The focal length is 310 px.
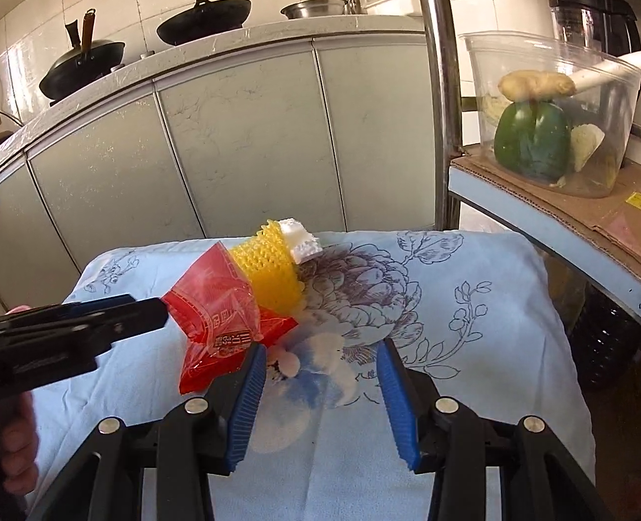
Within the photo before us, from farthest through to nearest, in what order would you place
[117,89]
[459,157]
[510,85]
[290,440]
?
[117,89], [459,157], [510,85], [290,440]

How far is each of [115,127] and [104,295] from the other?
1.635 feet

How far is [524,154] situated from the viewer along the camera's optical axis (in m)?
0.255

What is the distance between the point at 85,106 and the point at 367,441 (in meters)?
0.803

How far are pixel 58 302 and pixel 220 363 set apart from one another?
89.3 centimetres

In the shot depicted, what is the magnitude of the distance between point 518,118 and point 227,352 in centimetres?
33.6

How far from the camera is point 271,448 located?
0.147m

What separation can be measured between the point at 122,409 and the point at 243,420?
168 millimetres

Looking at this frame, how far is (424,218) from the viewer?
3.375ft

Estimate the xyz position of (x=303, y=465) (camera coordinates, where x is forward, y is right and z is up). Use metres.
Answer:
(0.136, -0.009, -0.109)

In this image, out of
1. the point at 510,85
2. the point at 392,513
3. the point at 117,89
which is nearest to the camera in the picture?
the point at 392,513

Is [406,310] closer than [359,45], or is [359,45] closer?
[406,310]

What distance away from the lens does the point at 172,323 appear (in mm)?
243

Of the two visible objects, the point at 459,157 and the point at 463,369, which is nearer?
the point at 463,369

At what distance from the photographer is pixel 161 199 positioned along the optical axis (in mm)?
687

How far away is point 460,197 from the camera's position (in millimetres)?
366

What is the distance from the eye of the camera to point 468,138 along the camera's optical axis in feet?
1.159

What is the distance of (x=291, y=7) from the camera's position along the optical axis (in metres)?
0.651

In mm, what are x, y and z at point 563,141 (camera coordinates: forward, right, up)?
(220, 245, 123)

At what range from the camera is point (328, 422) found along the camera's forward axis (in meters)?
0.156

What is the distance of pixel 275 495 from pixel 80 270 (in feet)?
2.825

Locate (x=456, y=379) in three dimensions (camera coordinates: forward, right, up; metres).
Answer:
(0.160, 0.081, -0.070)
